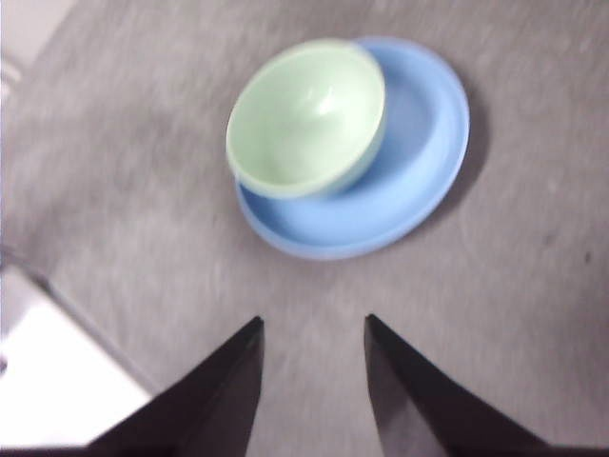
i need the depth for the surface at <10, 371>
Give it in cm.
~44.6 cm.

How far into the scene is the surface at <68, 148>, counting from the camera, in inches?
~21.2 in.

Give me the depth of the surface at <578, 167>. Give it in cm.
~29.5 cm.

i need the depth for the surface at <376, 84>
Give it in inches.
~13.0 in.

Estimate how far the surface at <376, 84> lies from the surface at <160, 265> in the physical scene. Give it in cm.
~25.9 cm.

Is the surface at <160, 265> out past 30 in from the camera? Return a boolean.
False

